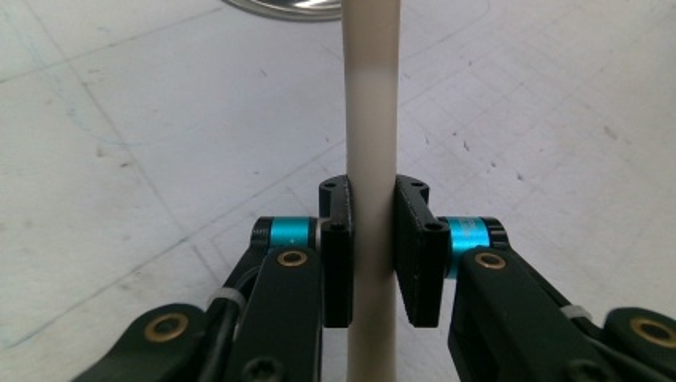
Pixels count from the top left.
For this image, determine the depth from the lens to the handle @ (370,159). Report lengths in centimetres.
8.8 cm
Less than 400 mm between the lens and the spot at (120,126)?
yes
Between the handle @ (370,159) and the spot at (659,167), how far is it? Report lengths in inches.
7.7 in
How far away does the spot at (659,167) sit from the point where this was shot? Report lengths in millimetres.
189 mm
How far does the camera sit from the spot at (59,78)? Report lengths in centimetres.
17.4 cm
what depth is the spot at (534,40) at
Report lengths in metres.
0.237 m
